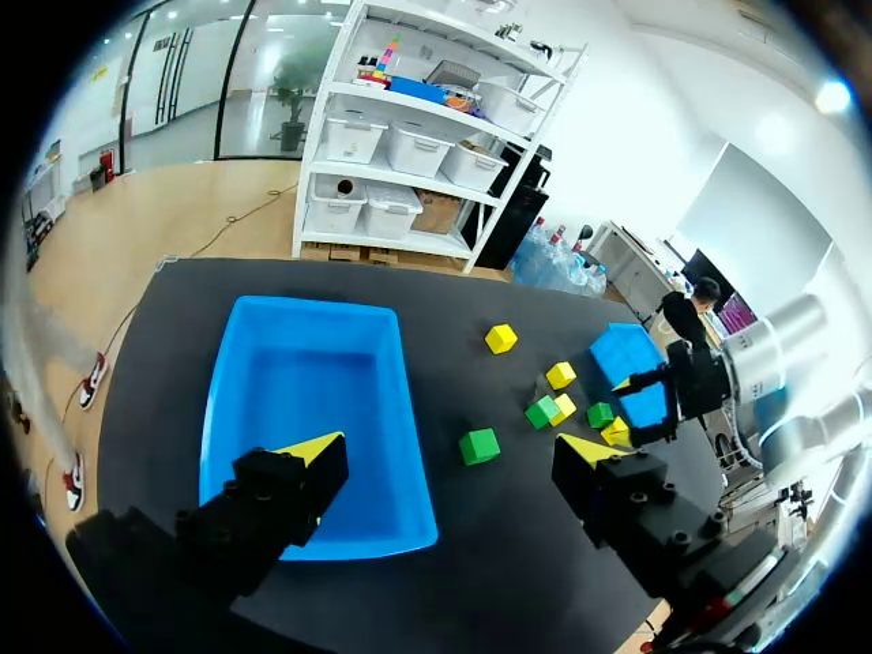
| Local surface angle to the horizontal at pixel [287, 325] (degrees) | 89 |
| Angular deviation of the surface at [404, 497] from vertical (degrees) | 3 |
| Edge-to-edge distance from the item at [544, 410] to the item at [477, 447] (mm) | 84 |
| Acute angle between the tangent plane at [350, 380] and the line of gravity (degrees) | 89 |
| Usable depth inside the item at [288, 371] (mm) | 68 |
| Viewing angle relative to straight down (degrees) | 48 |
